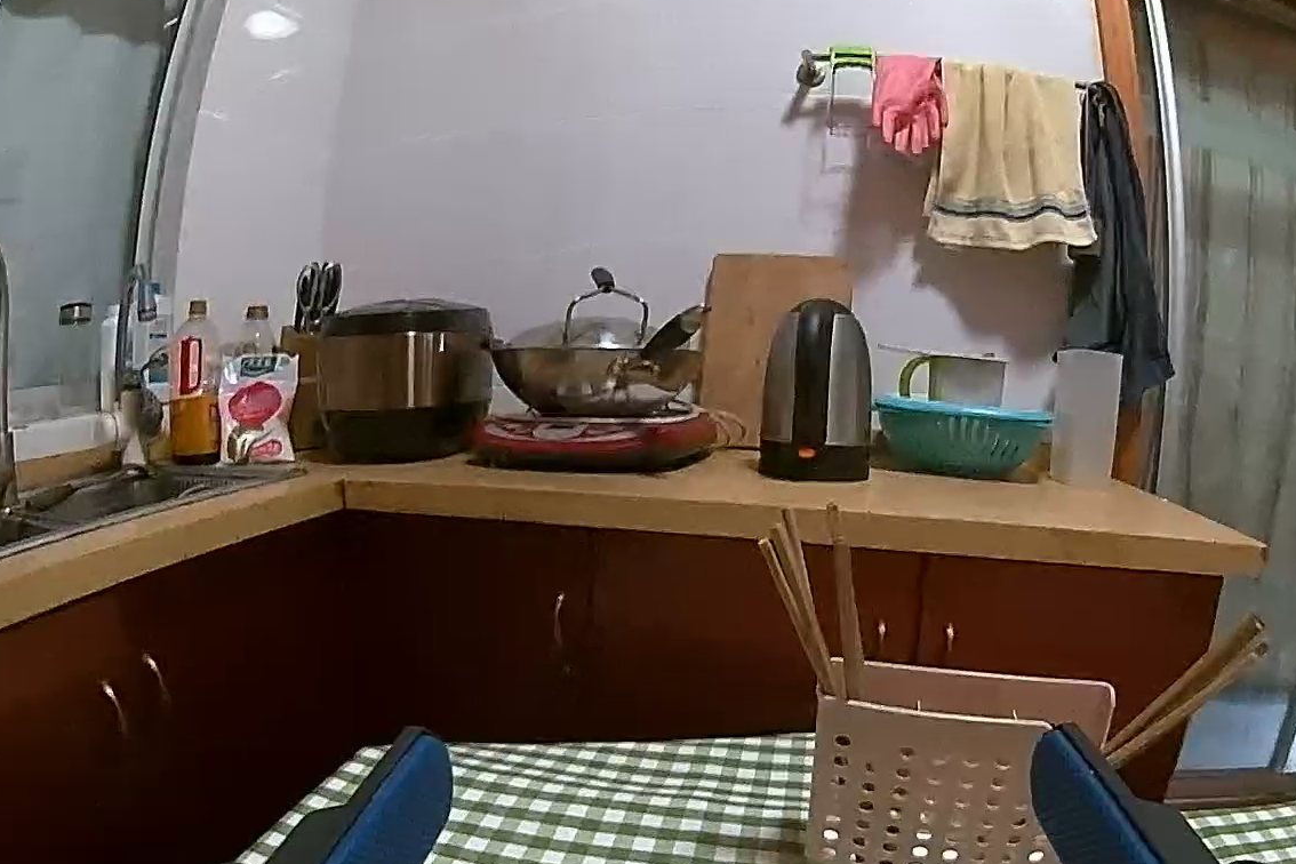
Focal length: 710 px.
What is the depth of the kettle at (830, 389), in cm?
92.4
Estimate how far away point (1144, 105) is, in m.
1.12
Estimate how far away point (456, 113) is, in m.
1.23
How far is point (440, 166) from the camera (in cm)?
125.8
